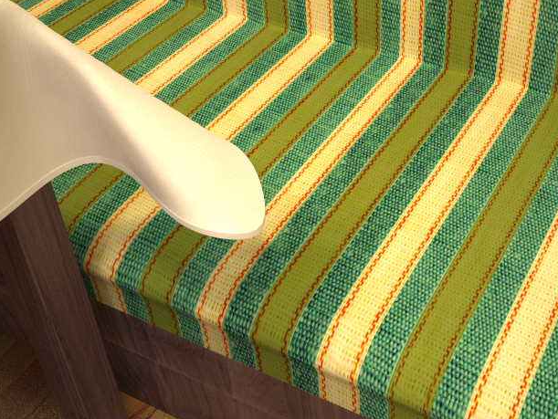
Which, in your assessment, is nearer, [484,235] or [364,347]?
[364,347]

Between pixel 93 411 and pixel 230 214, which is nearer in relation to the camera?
pixel 230 214

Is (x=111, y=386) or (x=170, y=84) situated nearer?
(x=111, y=386)

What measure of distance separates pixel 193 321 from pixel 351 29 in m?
0.65

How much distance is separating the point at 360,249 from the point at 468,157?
26 centimetres

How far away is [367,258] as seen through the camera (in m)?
1.08

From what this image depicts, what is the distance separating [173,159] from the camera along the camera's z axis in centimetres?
91

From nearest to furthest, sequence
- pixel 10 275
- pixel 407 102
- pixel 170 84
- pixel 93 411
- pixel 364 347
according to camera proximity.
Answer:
pixel 364 347 < pixel 10 275 < pixel 93 411 < pixel 407 102 < pixel 170 84

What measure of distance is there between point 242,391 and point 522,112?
628mm

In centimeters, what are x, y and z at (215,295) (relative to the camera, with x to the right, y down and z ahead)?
(-8, 11, 108)

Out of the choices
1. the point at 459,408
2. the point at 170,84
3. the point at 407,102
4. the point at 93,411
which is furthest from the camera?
the point at 170,84

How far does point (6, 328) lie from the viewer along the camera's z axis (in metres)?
1.47

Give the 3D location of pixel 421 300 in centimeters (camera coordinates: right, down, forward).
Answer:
(18, 12, 101)

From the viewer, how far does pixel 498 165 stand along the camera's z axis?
1.20 meters

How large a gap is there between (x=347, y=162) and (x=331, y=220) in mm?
131

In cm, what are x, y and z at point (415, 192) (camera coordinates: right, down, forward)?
(20, -3, 117)

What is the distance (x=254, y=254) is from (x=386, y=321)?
211mm

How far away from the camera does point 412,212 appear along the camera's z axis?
114 cm

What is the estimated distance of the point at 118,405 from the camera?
1.28 meters

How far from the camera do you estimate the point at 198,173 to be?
93 cm

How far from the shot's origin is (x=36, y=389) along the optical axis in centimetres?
140

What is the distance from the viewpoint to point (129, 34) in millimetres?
1583

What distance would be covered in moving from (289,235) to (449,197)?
0.79ft
